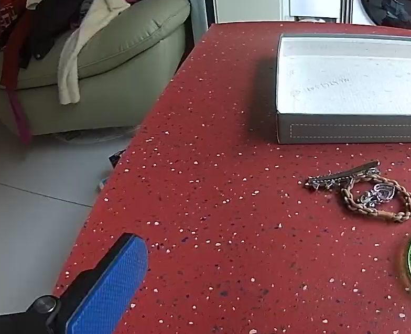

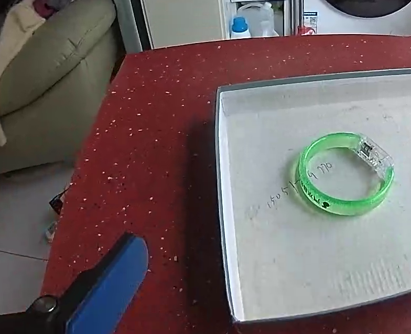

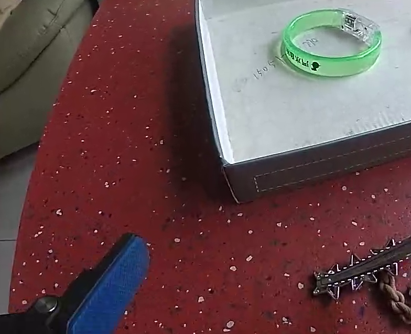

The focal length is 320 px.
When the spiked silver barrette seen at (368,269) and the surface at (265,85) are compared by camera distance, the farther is the surface at (265,85).
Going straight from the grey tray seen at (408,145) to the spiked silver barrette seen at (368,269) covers 72 mm.
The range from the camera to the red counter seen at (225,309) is 142 mm.
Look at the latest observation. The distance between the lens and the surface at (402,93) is 178 mm.
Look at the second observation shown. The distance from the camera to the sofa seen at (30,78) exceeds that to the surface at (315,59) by 393 mm.
